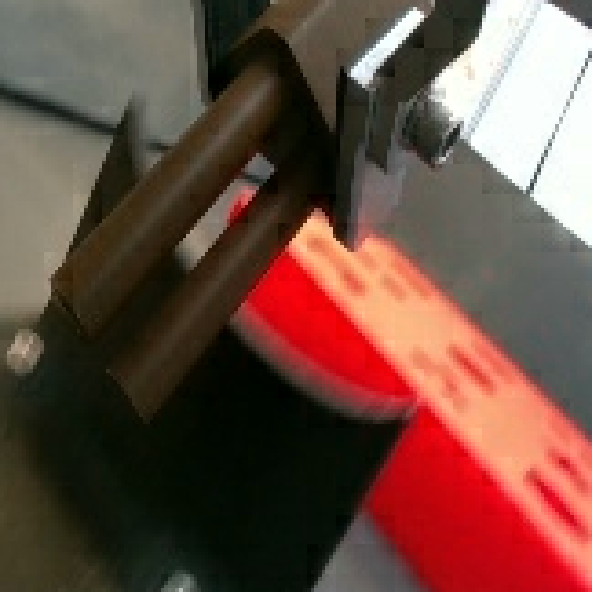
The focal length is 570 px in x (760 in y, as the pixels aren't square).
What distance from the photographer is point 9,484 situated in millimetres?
145

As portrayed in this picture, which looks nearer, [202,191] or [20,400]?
[202,191]

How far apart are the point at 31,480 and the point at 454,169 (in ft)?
1.649

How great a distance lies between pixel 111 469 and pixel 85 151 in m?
0.230

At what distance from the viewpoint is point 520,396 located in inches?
15.48

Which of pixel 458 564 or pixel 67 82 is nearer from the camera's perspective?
pixel 458 564

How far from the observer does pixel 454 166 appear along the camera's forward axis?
1.897 feet

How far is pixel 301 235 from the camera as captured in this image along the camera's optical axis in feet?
1.066

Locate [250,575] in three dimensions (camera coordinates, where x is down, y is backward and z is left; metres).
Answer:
(0.060, -0.166, 0.013)

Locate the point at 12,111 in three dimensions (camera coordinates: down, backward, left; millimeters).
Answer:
(-83, -329, 171)

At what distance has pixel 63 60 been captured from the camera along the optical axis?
0.375 meters

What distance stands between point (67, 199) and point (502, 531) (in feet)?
0.791

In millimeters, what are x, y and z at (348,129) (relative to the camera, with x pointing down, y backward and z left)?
(-25, -115, -11)

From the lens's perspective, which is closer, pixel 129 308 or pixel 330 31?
pixel 330 31

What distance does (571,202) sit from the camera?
3.110 feet

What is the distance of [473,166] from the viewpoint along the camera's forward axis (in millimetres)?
573

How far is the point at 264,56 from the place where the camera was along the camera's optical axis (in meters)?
0.125

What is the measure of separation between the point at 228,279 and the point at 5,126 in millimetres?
250

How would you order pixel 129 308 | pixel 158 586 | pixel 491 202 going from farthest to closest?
pixel 491 202
pixel 129 308
pixel 158 586

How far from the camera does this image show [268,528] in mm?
164

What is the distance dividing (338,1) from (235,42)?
0.080 ft

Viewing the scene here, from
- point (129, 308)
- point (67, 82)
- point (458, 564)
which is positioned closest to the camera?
point (129, 308)

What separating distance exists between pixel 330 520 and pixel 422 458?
112mm
